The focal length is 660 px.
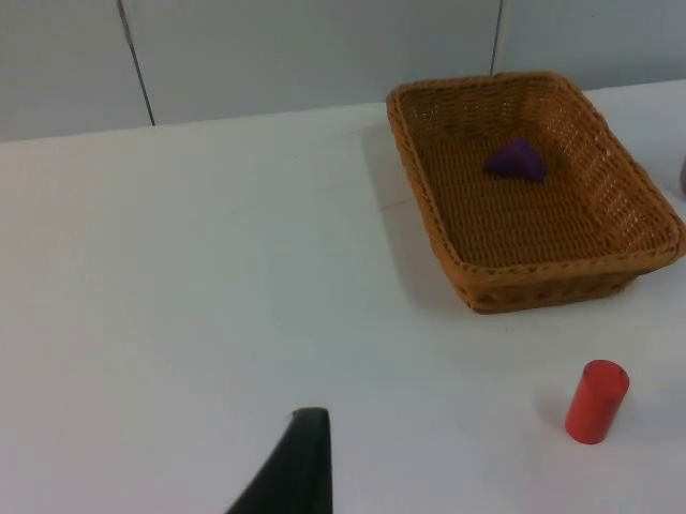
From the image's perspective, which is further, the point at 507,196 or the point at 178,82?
the point at 178,82

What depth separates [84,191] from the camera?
69.1 cm

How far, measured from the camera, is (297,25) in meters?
0.752

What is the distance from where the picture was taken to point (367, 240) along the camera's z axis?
62.6cm

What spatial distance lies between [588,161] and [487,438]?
332 millimetres

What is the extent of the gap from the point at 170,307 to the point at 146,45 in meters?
0.344

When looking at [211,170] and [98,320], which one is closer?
[98,320]

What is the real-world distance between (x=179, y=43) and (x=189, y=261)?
0.290m

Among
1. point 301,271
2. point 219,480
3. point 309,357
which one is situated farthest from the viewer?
point 301,271

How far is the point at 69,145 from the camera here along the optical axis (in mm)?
755

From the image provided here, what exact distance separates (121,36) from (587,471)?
63.9cm

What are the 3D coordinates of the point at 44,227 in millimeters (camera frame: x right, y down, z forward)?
(-296, -40, 649)

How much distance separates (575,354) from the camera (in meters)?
0.523

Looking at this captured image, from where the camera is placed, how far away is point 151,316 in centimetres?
56.1

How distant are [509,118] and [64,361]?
0.521 meters

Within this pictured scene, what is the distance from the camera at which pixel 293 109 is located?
82.1 cm

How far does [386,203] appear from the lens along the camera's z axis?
66.6 cm

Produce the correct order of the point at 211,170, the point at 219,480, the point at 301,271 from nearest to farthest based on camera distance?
the point at 219,480 < the point at 301,271 < the point at 211,170

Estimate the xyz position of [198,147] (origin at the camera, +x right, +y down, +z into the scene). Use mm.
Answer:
(-168, -138, 748)

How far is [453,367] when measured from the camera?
0.516m

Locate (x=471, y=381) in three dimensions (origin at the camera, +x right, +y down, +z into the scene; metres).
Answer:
(0.095, 0.087, 0.506)

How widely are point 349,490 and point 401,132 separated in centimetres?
36.7

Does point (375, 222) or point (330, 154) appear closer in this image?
point (375, 222)
